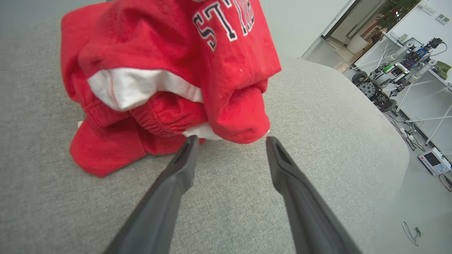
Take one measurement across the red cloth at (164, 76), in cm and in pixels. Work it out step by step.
Physical size ~ 14.9 cm
Edges: (69, 96), (276, 53)
Size in the image = sqrt((276 - 69)**2 + (96 - 53)**2) = 211 px
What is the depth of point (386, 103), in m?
2.187
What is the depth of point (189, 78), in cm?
10.8
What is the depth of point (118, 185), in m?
0.137
